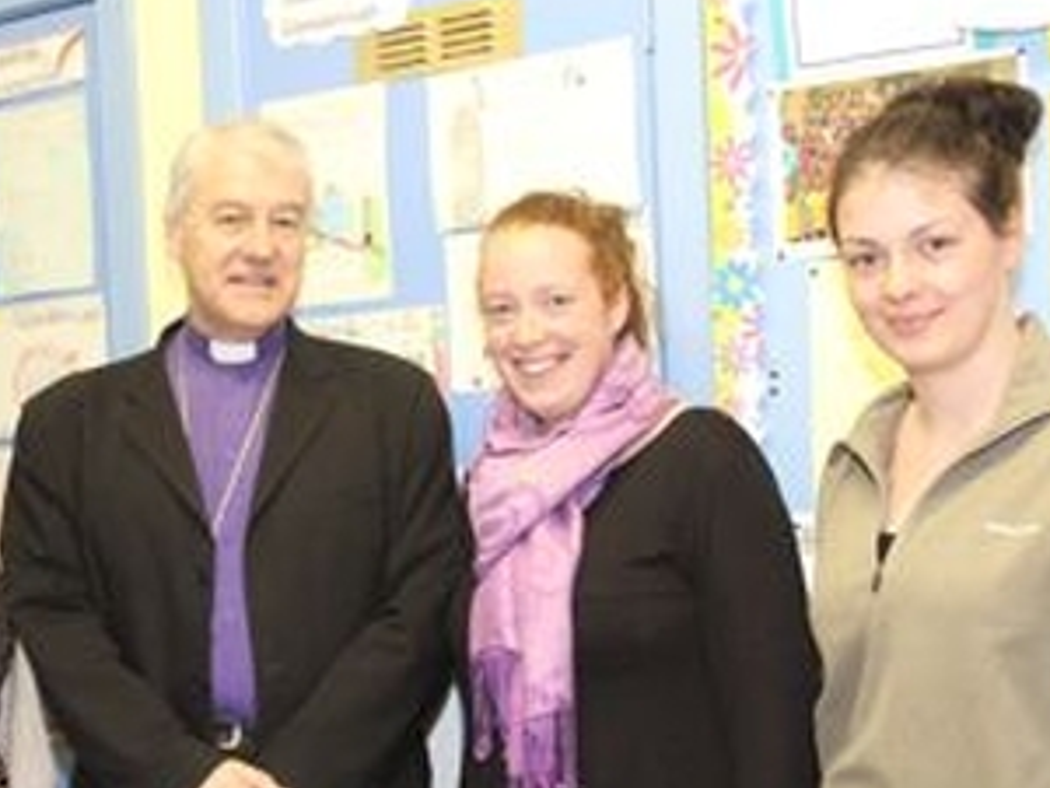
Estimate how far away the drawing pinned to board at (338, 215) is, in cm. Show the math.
Edge pixels: (322, 92), (358, 304)
True span: about 29.7 cm
Apparent span = sqrt((358 - 322)^2 + (304 - 92)^2) = 215 px
Focal length: about 1710 px
Distance from the camera = focal length * true span / apparent span = 1710 * 29.7 / 215 = 236.2 cm
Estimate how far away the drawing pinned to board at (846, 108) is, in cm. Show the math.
Edge pixels: (789, 245), (1013, 55)
True span: about 33.9 cm
Apparent span = sqrt((1013 - 789)^2 + (245 - 55)^2) = 294 px
Distance from the camera = focal length * true span / apparent span = 1710 * 33.9 / 294 = 197.2 cm
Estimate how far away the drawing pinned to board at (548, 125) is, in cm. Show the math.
Edge pixels: (430, 152), (639, 123)
True span: about 27.1 cm
Apparent span = sqrt((639 - 430)^2 + (152 - 123)^2) = 211 px
Distance from the camera = focal length * true span / apparent span = 1710 * 27.1 / 211 = 219.6 cm
